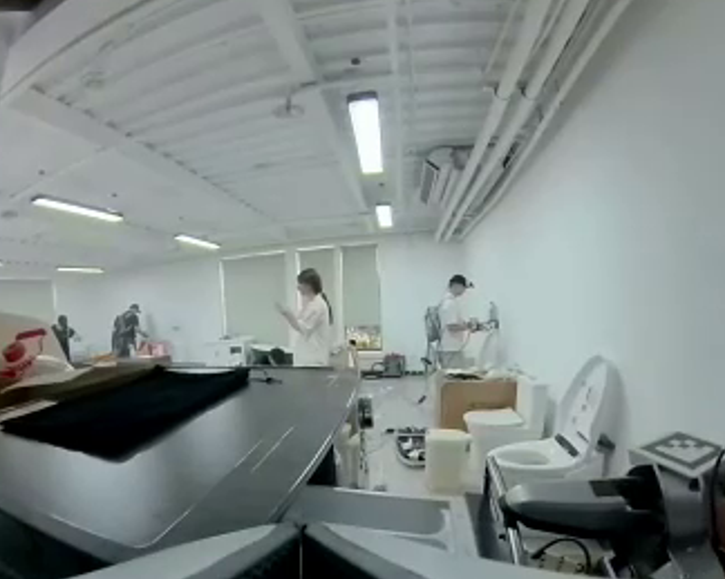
the spot at (68, 112) z distance from camera	183 centimeters
the spot at (50, 504) observed depth	14 centimeters
relative depth the spot at (558, 282) wrt the spot at (220, 432)	220 centimeters
the spot at (607, 468) observed depth	154 centimeters
closest between the spot at (441, 445) and the spot at (459, 251)	The spot at (441, 445)
Euclidean distance the spot at (607, 468) to the spot at (220, 432)	211 centimeters
